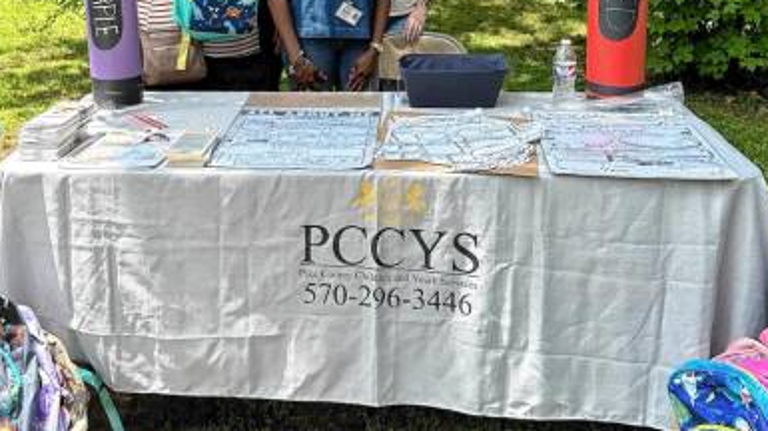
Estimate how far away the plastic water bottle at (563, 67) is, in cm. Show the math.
Edges: (564, 38), (564, 103)
Real size ≈ 18.5 cm
Size in pixels = 103 − 38 = 65 px
Focal length ≈ 990 px
Depth = focal length × real size / size in pixels = 990 × 18.5 / 65 = 281.8 cm
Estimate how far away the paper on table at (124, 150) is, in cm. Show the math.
Edges: (66, 156), (166, 158)
Real size ≈ 25.0 cm
Size in pixels = √((166 − 66)² + (158 − 156)²) = 100 px
Depth = focal length × real size / size in pixels = 990 × 25.0 / 100 = 247.5 cm
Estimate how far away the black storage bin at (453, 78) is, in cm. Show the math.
Edges: (401, 74), (506, 74)
Real size ≈ 29.0 cm
Size in pixels = 506 − 401 = 105 px
Depth = focal length × real size / size in pixels = 990 × 29.0 / 105 = 273.4 cm
